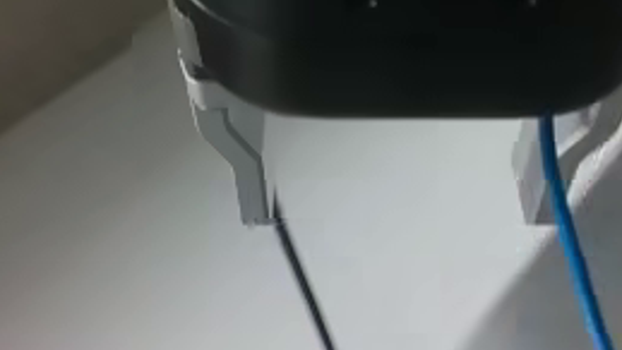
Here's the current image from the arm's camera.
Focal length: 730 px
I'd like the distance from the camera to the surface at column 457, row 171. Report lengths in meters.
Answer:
0.307
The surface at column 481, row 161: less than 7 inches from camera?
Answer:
No.
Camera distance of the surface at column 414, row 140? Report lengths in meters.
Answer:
0.337
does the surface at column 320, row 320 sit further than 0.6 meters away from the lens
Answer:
No.
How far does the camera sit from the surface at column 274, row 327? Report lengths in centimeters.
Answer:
28.0
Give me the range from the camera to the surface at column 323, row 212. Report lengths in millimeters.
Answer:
317
